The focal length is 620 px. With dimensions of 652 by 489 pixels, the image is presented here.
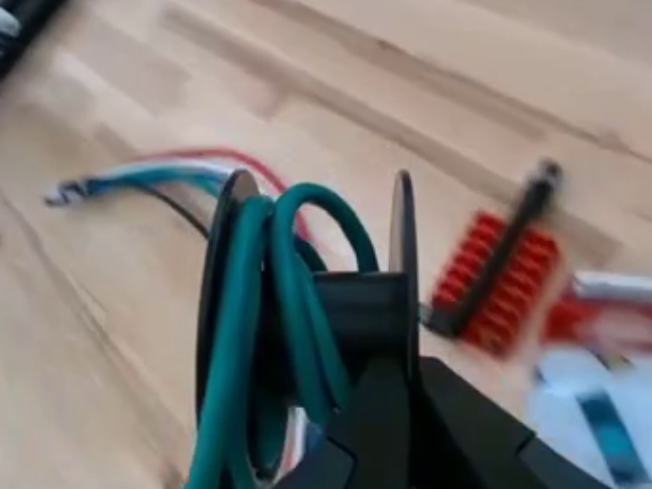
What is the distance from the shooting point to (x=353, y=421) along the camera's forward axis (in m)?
0.076

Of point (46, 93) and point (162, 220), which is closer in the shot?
point (162, 220)

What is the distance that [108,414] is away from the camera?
1.302ft

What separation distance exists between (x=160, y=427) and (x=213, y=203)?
149 millimetres

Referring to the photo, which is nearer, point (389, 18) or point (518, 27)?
point (518, 27)

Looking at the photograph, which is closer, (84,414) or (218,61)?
(84,414)

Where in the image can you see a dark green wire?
(247, 298)

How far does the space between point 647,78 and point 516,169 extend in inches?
3.16

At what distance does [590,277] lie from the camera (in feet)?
0.894

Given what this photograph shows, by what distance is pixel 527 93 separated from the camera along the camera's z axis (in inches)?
13.56

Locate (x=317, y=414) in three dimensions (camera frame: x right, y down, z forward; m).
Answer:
(-0.001, 0.030, 0.107)

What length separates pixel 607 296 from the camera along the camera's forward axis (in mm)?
265

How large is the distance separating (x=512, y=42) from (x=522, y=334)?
17.7 cm

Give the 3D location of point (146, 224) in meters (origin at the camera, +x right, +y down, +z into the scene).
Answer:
(-0.128, -0.014, 0.448)

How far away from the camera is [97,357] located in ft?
1.379

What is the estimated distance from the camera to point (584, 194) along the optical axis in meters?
0.307

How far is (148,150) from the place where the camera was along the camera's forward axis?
1.568 ft

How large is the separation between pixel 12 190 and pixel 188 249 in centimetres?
22.0
